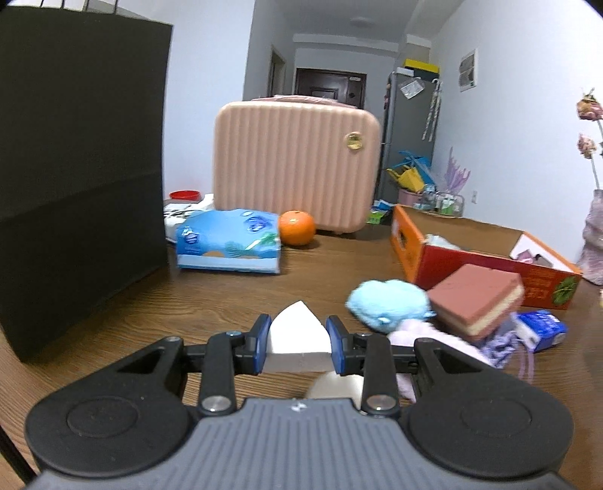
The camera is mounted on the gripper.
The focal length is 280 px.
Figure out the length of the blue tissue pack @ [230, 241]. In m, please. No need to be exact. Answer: 0.13 meters.
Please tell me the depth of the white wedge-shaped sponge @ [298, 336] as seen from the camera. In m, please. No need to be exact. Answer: 0.14 meters.
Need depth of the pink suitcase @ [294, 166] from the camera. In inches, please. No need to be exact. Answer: 19 inches.
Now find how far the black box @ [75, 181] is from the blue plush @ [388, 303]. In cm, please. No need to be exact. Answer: 33 centimeters.
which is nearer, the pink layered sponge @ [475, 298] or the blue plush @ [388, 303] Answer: The pink layered sponge.
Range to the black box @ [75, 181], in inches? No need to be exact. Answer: 8 inches.
